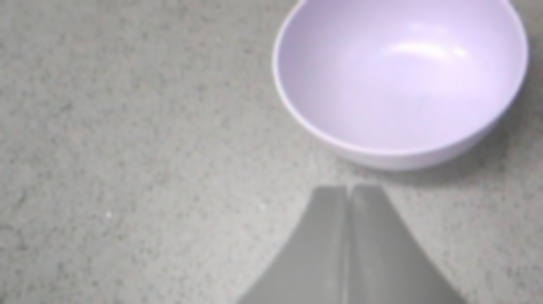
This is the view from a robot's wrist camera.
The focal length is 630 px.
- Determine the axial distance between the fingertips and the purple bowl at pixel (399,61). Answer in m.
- 0.257 m
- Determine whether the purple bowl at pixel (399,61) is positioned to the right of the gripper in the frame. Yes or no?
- Yes
